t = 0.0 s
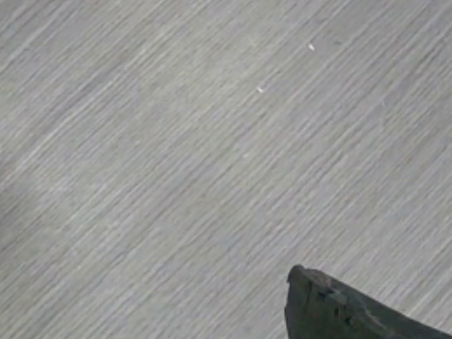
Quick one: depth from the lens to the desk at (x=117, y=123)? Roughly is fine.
Close to 12 in.
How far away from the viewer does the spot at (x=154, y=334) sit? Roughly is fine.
13 in from the camera.
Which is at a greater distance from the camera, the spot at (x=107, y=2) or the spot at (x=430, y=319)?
Farther: the spot at (x=430, y=319)
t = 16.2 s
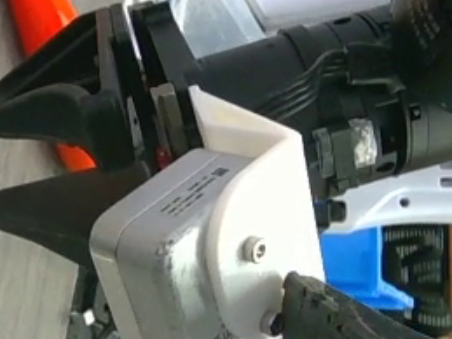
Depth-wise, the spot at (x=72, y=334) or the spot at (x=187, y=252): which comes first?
The spot at (x=187, y=252), it seems.
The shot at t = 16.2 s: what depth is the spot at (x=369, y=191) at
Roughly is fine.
That's 17 in.
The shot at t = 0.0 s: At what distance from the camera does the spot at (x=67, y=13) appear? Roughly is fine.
It's 12 in away.
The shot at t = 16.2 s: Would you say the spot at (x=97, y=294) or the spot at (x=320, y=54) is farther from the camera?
The spot at (x=97, y=294) is further.
